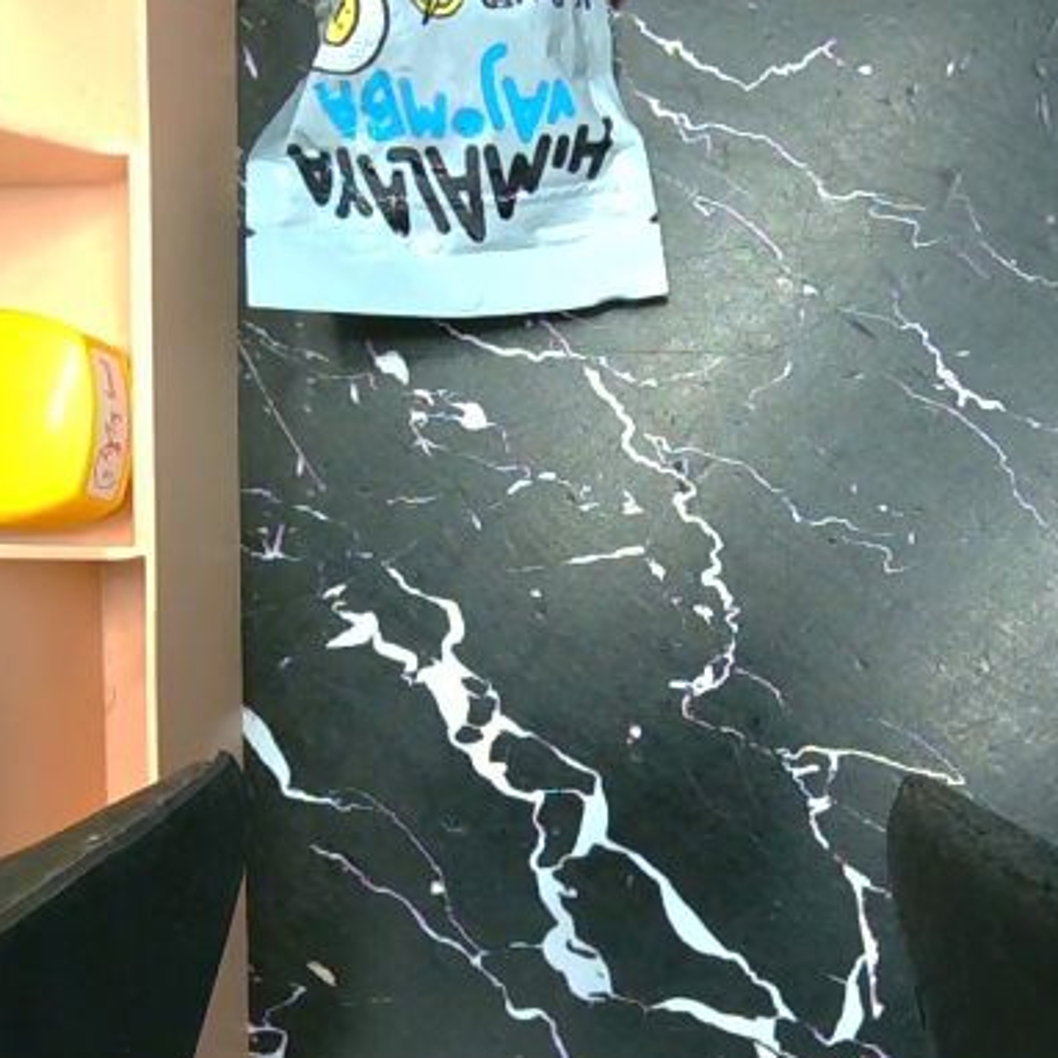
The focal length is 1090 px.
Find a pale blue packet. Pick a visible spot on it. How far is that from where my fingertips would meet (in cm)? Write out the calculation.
Where the fingertips would meet: pixel (560, 800), depth ≈ 14.9 cm
Pale blue packet: pixel (448, 169), depth ≈ 22.9 cm
Ahead = object depth − fingertip depth = 22.9 − 14.9 = 8.0 cm
Right of the fingertips ≈ -2.5 cm
Down from the fingertips ≈ -12.3 cm
Total distance = √(ahead² + right² + down²) = √(8.0² + (-2.5)² + (-12.3)²) = 14.9 cm
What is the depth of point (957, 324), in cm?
23.5
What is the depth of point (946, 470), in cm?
23.8
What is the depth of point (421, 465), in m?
0.252
